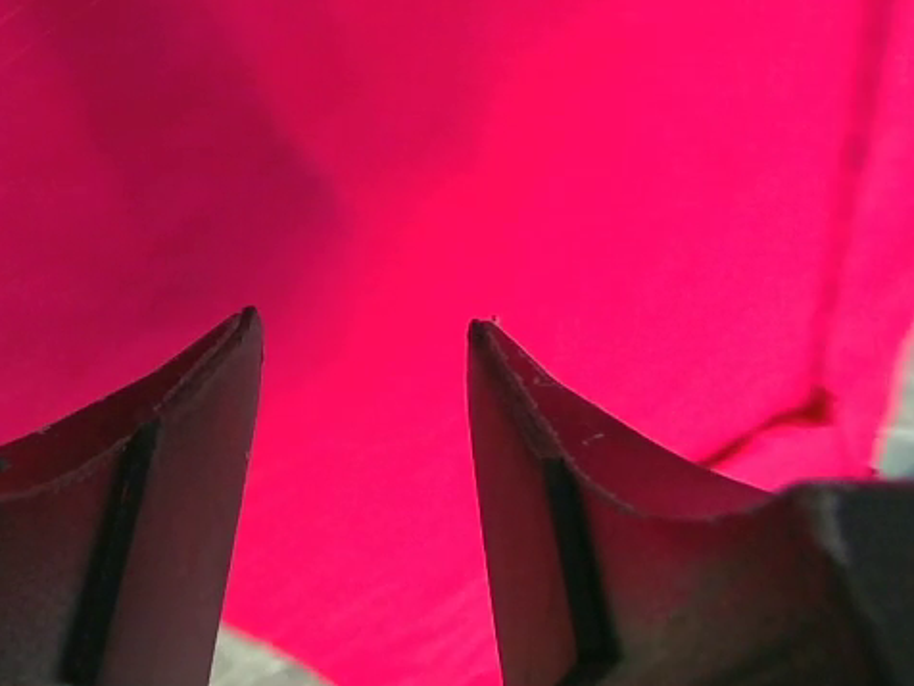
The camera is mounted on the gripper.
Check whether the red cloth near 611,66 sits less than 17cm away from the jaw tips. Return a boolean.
true

